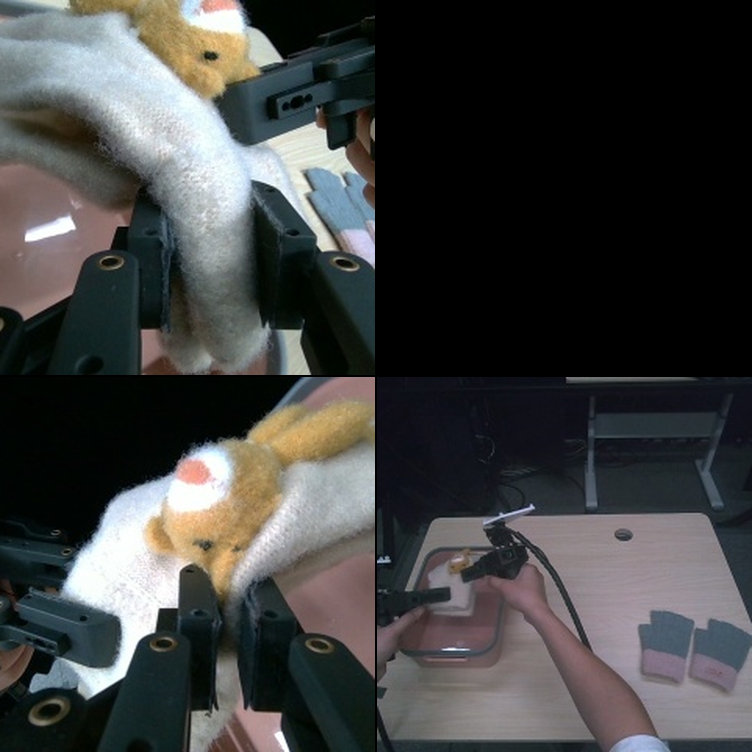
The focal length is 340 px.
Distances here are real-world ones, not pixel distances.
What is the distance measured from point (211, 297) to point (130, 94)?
58 mm

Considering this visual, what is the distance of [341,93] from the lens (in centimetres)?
12.7

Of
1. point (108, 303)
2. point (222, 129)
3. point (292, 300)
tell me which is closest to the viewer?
point (108, 303)

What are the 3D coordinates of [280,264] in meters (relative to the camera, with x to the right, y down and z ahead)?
(0.021, 0.017, 0.077)

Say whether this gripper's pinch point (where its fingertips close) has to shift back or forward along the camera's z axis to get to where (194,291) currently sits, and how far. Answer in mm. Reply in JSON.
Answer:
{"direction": "back", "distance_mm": 23}

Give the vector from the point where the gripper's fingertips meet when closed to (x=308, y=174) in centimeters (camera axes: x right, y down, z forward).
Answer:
(17.1, -2.7, 38.9)

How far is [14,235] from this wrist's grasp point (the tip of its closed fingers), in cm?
16.4

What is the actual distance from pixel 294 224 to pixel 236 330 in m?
0.033

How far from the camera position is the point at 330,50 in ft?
0.479

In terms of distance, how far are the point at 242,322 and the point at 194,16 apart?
0.090 m

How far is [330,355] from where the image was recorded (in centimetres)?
6.6

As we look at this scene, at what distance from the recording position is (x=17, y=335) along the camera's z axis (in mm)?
54

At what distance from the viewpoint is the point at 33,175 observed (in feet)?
0.823

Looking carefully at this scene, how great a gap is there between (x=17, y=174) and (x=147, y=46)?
0.603 feet

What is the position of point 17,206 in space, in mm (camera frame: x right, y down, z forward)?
(-118, 14, 232)

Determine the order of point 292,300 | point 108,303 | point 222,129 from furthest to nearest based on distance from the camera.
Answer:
point 222,129, point 292,300, point 108,303

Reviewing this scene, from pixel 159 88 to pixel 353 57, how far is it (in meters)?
0.075

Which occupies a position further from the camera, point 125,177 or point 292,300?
point 125,177

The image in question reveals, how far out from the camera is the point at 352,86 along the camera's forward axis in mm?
124

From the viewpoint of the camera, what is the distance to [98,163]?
3.98 inches

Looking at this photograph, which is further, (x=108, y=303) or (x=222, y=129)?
(x=222, y=129)

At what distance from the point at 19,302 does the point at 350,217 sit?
447mm

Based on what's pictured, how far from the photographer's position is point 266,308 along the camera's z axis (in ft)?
0.285

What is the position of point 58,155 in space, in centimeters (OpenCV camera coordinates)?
(-3.8, -0.9, 9.7)

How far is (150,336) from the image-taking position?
24.3cm

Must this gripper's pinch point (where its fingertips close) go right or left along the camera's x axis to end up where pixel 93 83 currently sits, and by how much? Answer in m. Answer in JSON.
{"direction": "left", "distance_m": 0.031}
